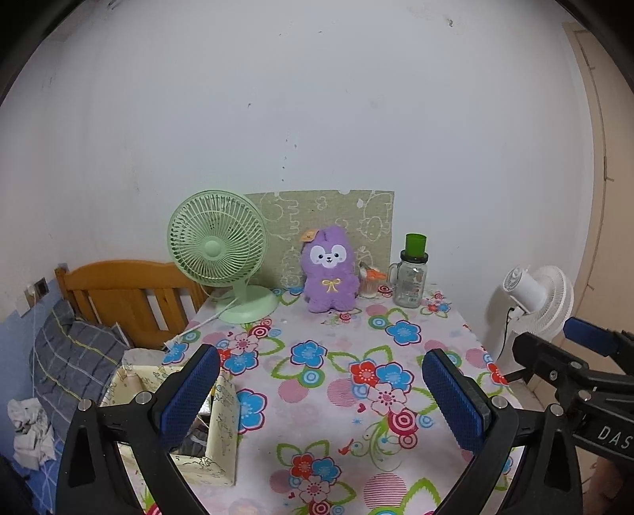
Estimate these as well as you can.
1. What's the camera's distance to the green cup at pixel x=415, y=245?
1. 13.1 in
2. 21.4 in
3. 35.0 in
2
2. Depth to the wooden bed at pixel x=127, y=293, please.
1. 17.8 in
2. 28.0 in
2
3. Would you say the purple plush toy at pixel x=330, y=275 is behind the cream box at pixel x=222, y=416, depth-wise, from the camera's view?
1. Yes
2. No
1
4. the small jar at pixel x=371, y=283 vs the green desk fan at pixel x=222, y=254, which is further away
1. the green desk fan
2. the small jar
2
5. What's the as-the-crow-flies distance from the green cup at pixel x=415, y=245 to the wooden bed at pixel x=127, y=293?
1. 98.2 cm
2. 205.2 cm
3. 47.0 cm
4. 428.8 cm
1
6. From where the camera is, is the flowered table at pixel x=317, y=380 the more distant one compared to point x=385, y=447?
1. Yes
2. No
1
